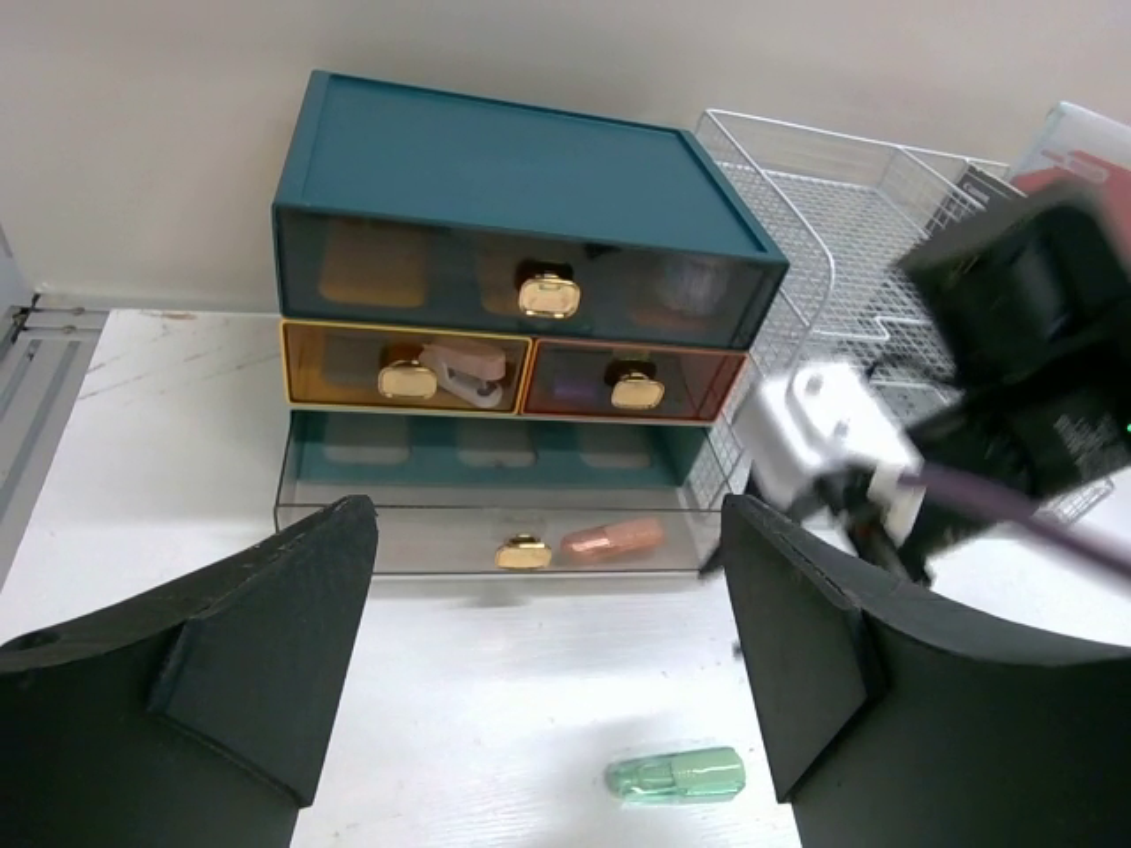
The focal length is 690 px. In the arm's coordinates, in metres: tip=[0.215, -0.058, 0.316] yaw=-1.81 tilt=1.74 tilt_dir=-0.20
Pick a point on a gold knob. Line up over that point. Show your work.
Gold knob: at (523, 552)
Spot straight below the gripper: below the image
Offset right in the image: about 0.026 m
Offset up in the image: about 0.200 m
Image right, in the arm's axes = (cos(yaw), sin(yaw)) = (cos(-1.81), sin(-1.81)) = (-0.237, -0.972)
Image up, in the arm's axes = (-sin(yaw), cos(yaw)) = (0.972, -0.237)
Move = offset right * image right + offset up * image up = 0.026 * (-0.237, -0.972) + 0.200 * (0.972, -0.237) = (0.188, -0.073) m
New position = tip + move = (0.215, -0.058) + (0.188, -0.073) = (0.403, -0.131) m
Distance to move = sqrt(0.188^2 + (-0.073)^2) = 0.202 m
Lined up already (within 0.02 m)? 0.202 >= 0.02, so no
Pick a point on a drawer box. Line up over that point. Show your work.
Drawer box: at (433, 207)
Spot straight below the gripper: below the image
Offset right in the image: about -0.063 m
Offset up in the image: about 0.297 m
Image right, in the arm's axes = (cos(yaw), sin(yaw)) = (cos(-1.81), sin(-1.81)) = (-0.237, -0.972)
Image up, in the arm's axes = (-sin(yaw), cos(yaw)) = (0.972, -0.237)
Move = offset right * image right + offset up * image up = -0.063 * (-0.237, -0.972) + 0.297 * (0.972, -0.237) = (0.304, -0.009) m
New position = tip + move = (0.215, -0.058) + (0.304, -0.009) = (0.519, -0.067) m
Distance to move = sqrt(0.304^2 + (-0.009)^2) = 0.304 m
Lined up already (within 0.02 m)? 0.304 >= 0.02, so no
